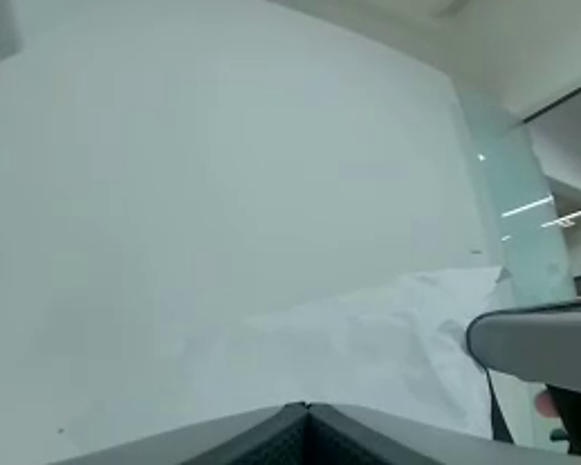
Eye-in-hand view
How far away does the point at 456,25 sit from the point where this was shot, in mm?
2203 mm or so.
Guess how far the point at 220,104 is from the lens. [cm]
About 108.6 cm from the camera.
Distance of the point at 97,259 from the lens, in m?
Around 0.826 m.
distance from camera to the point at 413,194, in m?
1.355 m or so.
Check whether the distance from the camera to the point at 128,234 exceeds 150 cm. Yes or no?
No.
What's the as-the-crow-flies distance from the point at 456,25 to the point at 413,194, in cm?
Close to 181.9 cm.
